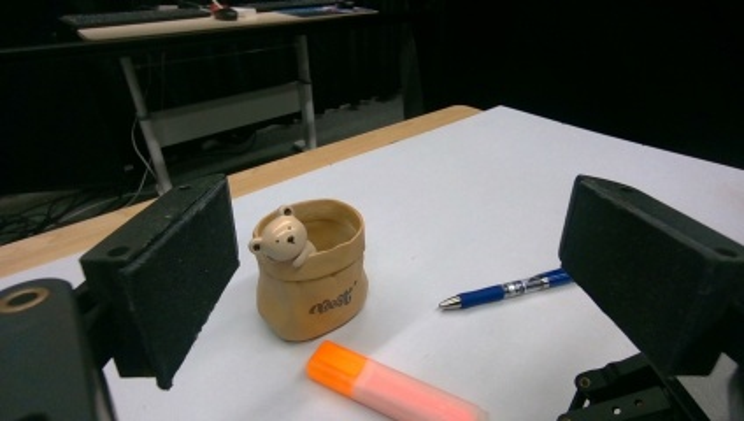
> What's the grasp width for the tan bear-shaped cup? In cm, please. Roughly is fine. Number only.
7
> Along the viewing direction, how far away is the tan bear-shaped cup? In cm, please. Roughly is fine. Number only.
25
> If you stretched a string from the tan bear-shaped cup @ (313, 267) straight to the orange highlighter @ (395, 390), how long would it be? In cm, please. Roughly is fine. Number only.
9
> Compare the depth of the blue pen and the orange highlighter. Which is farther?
blue pen
